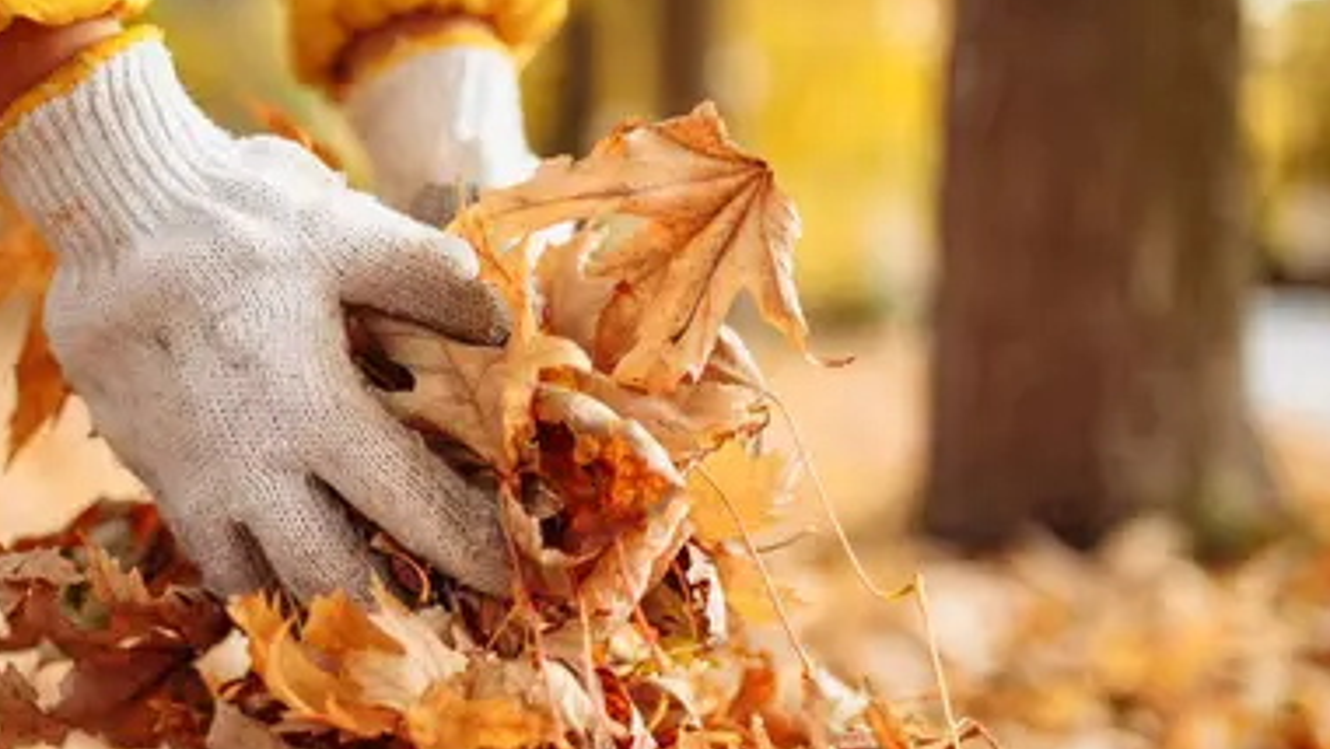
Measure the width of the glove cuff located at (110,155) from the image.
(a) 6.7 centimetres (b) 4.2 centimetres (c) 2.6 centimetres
a
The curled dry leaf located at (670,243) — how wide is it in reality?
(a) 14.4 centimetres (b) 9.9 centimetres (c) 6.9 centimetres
b
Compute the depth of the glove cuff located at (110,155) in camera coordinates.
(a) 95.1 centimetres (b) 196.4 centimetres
a
